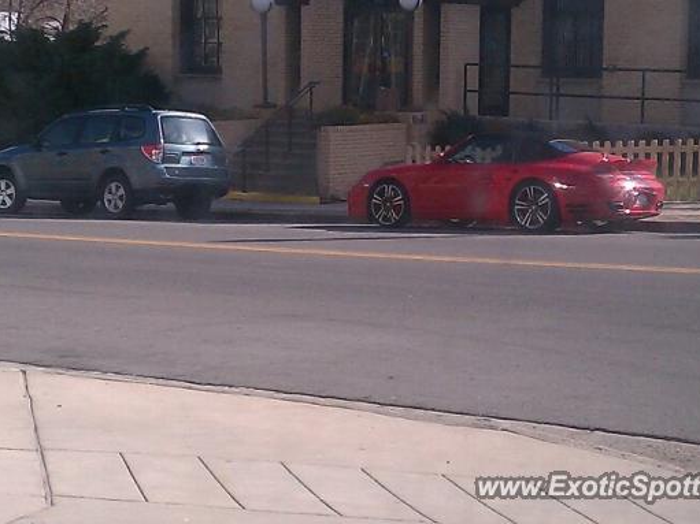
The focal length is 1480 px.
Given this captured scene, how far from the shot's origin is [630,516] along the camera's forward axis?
739 cm

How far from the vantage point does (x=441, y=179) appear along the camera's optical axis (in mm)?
21376

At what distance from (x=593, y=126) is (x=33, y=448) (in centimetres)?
2141

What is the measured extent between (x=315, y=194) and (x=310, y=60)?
617 cm

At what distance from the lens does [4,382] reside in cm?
1030

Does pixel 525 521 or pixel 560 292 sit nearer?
pixel 525 521

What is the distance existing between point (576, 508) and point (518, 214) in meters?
13.3

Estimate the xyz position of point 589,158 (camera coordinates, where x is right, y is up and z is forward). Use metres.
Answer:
(3.34, 1.45, 20.52)

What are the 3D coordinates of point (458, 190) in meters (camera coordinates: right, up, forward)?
(1.56, 1.03, 21.26)

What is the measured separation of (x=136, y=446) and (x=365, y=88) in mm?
24997

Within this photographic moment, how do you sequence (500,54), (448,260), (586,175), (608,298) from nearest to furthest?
(608,298)
(448,260)
(586,175)
(500,54)

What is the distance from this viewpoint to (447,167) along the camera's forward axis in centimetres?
2142

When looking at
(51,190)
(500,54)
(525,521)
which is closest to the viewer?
(525,521)

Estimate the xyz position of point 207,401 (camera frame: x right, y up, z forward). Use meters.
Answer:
(-0.94, -0.92, 9.76)

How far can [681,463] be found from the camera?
848 centimetres

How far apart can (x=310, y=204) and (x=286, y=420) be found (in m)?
17.7

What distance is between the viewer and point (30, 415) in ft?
30.5

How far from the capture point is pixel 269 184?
2959cm

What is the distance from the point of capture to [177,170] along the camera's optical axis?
23881mm

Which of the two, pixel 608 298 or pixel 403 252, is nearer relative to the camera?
pixel 608 298

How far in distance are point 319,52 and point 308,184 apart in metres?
5.20

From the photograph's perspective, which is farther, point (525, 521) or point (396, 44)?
point (396, 44)

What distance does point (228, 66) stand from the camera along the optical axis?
34.6m
